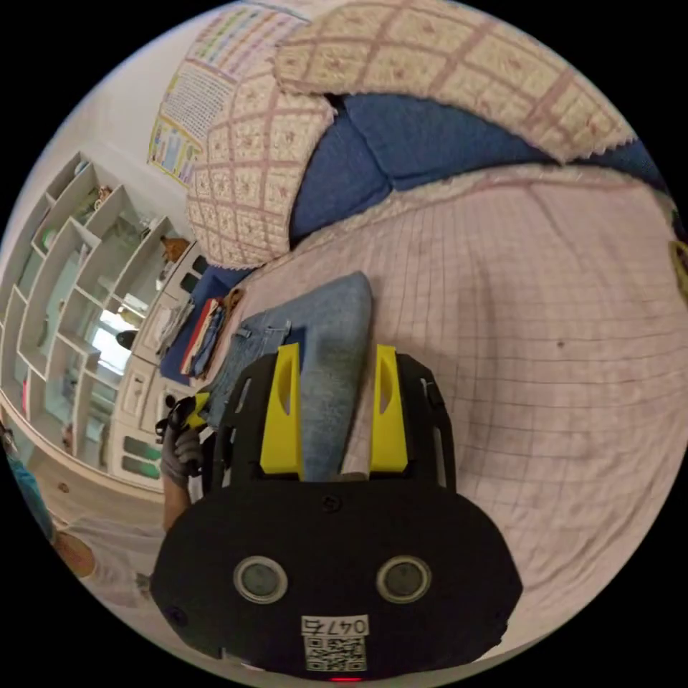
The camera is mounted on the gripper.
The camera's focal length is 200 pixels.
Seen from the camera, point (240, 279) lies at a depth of 911 mm.
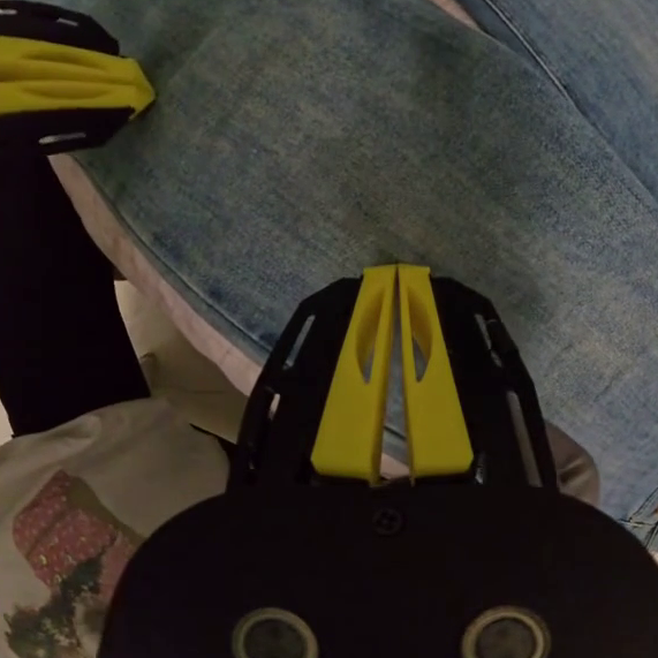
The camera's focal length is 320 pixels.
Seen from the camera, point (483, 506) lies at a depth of 48 mm.
